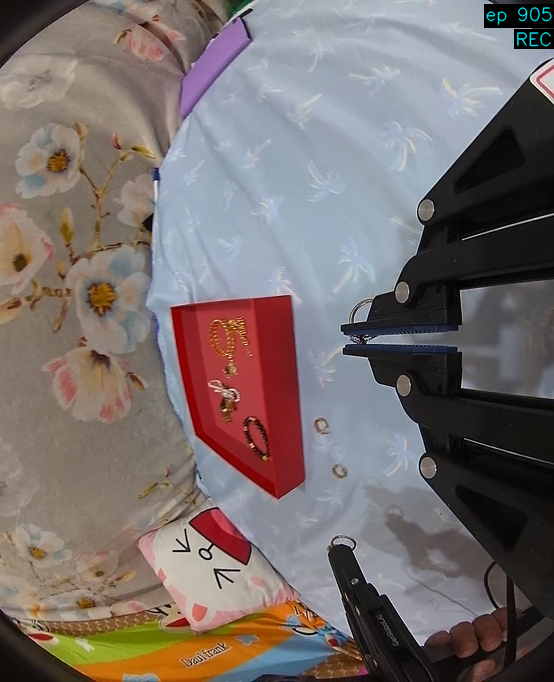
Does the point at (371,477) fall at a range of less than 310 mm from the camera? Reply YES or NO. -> YES.
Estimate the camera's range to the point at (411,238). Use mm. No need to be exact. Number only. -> 166
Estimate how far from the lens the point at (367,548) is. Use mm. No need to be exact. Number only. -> 248
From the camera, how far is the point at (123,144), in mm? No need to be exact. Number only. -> 367
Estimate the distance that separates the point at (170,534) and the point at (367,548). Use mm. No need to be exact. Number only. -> 568
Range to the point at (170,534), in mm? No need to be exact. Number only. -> 524
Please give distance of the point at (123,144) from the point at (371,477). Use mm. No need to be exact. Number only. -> 722
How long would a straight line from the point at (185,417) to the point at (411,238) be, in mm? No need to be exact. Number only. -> 565
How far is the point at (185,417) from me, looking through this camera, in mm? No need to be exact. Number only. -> 557
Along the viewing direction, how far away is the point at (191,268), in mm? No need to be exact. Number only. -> 412
